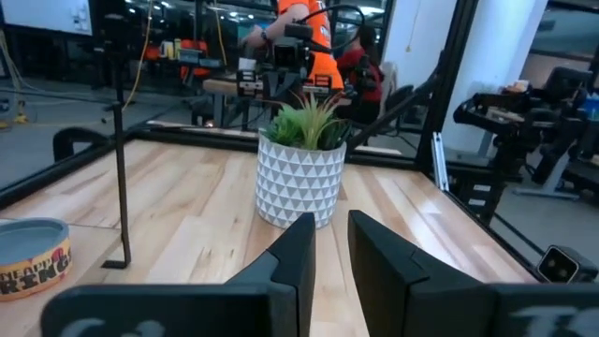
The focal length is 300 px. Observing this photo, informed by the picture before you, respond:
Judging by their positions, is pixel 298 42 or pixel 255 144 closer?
pixel 298 42

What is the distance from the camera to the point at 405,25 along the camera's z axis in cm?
394.2

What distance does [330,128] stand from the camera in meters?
0.429

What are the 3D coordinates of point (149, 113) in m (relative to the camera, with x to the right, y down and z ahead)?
(-1.724, -0.658, 3.393)

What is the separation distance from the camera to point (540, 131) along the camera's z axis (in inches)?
25.25

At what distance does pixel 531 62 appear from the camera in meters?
4.123

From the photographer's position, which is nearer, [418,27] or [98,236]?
[98,236]

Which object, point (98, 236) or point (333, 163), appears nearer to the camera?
point (98, 236)

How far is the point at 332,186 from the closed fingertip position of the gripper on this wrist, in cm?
34.0

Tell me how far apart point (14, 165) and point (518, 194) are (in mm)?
4467

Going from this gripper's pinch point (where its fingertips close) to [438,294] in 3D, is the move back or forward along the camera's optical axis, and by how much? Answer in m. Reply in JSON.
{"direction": "back", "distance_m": 0.061}

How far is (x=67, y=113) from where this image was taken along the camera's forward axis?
3295 mm

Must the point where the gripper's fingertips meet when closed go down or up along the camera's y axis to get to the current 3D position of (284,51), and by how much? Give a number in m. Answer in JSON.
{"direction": "up", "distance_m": 0.240}

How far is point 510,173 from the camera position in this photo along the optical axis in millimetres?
811

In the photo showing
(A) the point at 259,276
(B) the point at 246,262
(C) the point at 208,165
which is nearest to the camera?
(A) the point at 259,276

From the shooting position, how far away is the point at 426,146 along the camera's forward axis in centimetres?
77.8

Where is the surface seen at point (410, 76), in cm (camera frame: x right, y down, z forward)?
(147.3, -130.8, 411.8)

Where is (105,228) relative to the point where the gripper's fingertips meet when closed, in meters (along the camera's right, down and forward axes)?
(-0.219, 0.041, 0.209)

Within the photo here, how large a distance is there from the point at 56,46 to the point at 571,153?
15.535 feet

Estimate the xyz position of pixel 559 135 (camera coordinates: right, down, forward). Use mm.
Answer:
(531, -76, 620)

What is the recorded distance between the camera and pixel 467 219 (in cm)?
56.3

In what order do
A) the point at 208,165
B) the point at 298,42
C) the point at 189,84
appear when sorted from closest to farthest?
the point at 298,42
the point at 208,165
the point at 189,84

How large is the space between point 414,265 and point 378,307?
1.7 centimetres

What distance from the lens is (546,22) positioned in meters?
3.990

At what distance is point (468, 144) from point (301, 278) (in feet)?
14.187

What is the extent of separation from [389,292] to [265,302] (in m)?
0.042

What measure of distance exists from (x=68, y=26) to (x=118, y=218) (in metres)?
3.831
